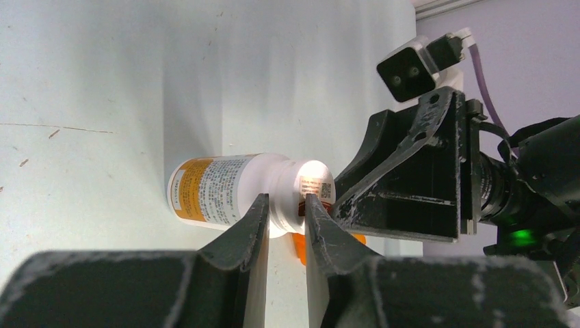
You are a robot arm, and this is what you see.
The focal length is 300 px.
camera to the surface at [513, 225] distance pls
(Unit: centimeters)
Answer: 24.7
Where along the depth axis is the surface at [182, 204], counting from the camera (centimeters)?
Answer: 18.6
The surface at [232, 86] and the surface at [468, 166]: which of them is farther from the lens?
Answer: surface at [232, 86]
depth of the surface at [462, 229]
(Unit: centimeters)
Answer: 17.8
Is it the surface at [457, 25] or the surface at [150, 241] that's closer to the camera?
Answer: surface at [150, 241]
